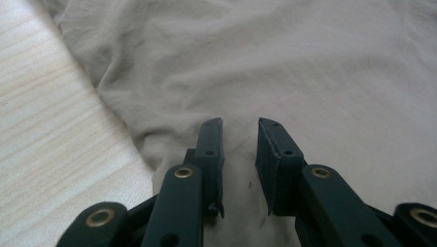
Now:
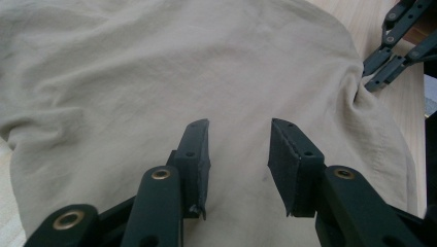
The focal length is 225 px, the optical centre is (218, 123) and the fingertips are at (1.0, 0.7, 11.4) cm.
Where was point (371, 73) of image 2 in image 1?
out of view
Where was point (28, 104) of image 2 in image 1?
[159, 104]
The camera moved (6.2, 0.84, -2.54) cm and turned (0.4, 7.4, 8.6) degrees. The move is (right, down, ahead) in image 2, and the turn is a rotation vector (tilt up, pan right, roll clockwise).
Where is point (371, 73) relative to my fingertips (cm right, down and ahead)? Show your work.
Same point in image 1: out of view, so can't triangulate
Depth by eye ≈ 22.4 cm
Right of the camera ≈ 15.4 cm
Down from the camera ≈ -5.1 cm
From the fingertips = (right, down, depth) − fingertips = (15.4, -5.1, 22.4) − (1.0, 0.7, 11.4) = (14.4, -5.8, 11.0) cm
Would closing now pinch that exact spot? no
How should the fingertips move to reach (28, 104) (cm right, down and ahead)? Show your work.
Same point in image 1: (159, 104)
Lens distortion: small
Without the rotation = (159, 104) rotated by (-0.4, -7.4, -8.6) degrees = (125, 116)
Parallax in x = 125 − 28 = 97 px
Pixels from centre = 125 − 218 = -93 px
Depth = (focal length × move right − pixels from centre × move ahead) / parallax = (225 × 6.2 − (-93) × (-2.54)) / 97 = (1395 − 236.22) / 97 = 1158.78 / 97 = 11.9 cm
Right of the camera ≈ -10.2 cm
Down from the camera ≈ -1.0 cm
From the fingertips = (right, down, depth) − fingertips = (-10.2, -1.0, 11.9) − (1.0, 0.7, 11.4) = (-11.2, -1.7, 0.5) cm
Would closing now pinch that exact spot? no
